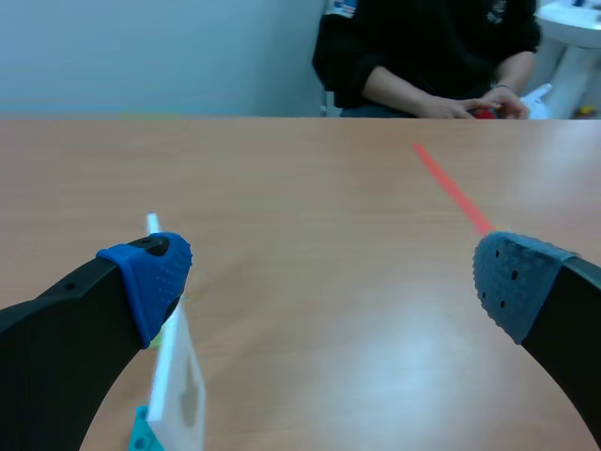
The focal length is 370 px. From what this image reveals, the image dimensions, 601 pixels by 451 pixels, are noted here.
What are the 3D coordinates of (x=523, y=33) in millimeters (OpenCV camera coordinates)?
(508, -462, 844)

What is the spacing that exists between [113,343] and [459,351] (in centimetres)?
27.0

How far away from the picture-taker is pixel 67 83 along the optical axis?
0.80 metres

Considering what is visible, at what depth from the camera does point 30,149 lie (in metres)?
0.46

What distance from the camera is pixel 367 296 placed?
1.056 ft

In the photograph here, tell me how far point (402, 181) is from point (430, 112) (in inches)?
16.91

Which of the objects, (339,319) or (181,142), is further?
(181,142)

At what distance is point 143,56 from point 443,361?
2.907 ft

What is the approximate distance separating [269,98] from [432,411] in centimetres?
94.2

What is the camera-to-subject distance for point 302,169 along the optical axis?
46.7cm

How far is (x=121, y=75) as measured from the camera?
0.84 metres

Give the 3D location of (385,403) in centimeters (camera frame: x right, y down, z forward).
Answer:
(5.6, 11.7, 25.2)

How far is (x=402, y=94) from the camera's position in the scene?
830 mm

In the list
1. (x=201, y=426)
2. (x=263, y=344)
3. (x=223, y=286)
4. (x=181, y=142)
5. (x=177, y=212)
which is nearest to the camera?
(x=201, y=426)

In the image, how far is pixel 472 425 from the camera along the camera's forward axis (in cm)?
24.5

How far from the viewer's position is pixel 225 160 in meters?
0.47

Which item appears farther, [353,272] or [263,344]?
[353,272]

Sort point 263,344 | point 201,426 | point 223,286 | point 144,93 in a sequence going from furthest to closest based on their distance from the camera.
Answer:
point 144,93
point 223,286
point 263,344
point 201,426

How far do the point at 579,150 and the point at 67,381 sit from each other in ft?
2.31

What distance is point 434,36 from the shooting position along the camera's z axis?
80.8cm

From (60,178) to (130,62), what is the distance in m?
0.54

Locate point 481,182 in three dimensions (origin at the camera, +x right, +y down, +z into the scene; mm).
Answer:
(231, -65, 478)

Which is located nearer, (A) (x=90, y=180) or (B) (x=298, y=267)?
(B) (x=298, y=267)
